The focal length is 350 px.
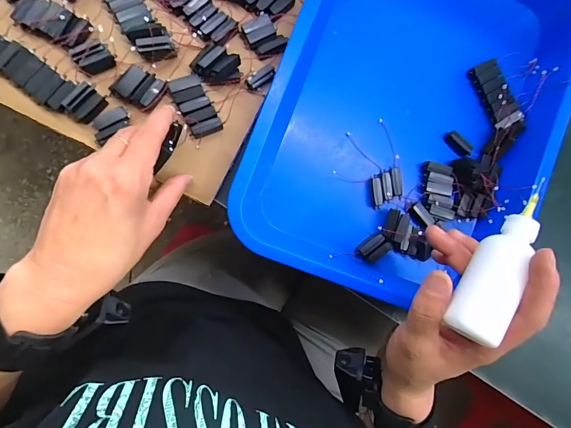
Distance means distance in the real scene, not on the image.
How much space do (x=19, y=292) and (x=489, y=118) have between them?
429mm

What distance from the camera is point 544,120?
34.6 cm

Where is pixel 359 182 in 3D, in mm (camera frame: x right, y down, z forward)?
(73, -31, 350)

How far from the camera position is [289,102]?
344 mm

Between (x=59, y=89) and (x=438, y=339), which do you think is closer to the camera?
(x=438, y=339)

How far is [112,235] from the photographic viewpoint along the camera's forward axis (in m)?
0.231

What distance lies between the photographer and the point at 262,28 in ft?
1.049

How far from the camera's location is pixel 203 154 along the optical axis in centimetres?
32.0

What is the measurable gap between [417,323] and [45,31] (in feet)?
1.224

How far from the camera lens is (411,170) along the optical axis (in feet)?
1.167

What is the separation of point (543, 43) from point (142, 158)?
0.417 m

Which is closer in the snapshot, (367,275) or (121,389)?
(121,389)

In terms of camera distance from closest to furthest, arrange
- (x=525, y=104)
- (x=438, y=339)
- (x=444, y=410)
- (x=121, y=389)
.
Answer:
1. (x=121, y=389)
2. (x=438, y=339)
3. (x=525, y=104)
4. (x=444, y=410)

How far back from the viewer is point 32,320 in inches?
8.85

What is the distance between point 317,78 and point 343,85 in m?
0.027

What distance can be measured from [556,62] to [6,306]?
1.665 ft

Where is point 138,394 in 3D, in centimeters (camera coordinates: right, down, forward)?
(-9.1, 11.2, 21.8)

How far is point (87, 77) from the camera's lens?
0.303m

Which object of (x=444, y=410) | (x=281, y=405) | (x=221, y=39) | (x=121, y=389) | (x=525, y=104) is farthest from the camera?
(x=444, y=410)

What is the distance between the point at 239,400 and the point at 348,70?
310 mm

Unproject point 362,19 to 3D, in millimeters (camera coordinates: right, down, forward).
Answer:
(78, -198, 360)

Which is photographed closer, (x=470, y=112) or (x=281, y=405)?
(x=281, y=405)

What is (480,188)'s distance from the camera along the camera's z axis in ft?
1.114
